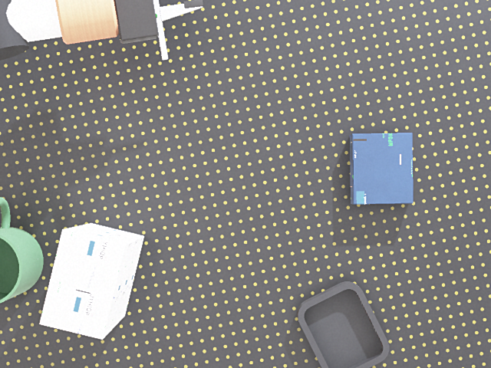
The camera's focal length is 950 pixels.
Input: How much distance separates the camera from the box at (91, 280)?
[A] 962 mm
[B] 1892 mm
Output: A
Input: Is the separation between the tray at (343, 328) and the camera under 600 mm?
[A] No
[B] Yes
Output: A
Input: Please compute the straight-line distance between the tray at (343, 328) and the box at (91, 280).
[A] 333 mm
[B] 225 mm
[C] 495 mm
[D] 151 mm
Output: A
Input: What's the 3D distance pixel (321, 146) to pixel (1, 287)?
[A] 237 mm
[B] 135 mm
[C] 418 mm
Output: C
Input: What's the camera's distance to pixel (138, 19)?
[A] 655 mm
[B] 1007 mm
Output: B
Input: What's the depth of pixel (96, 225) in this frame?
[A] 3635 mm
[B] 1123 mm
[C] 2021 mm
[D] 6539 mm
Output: B
